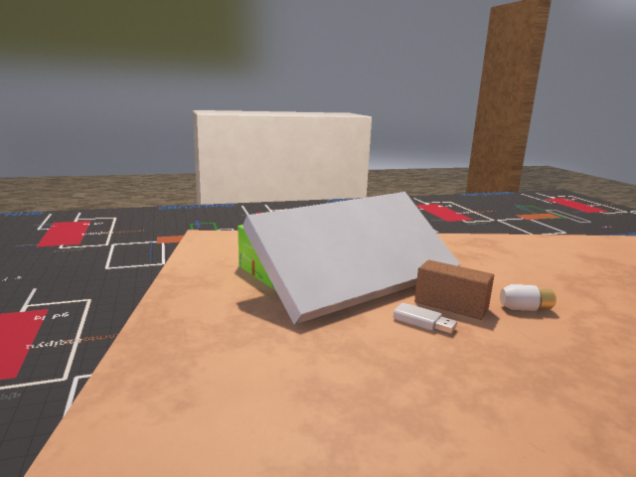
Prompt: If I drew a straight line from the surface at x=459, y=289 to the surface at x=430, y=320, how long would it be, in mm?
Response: 40 millimetres

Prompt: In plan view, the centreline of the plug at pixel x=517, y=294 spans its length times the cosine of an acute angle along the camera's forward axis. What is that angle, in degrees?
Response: 88 deg

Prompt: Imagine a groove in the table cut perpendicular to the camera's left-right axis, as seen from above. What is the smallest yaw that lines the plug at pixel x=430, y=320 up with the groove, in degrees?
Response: 58 deg

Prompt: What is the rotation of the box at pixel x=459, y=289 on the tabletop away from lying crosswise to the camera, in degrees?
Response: 31 deg

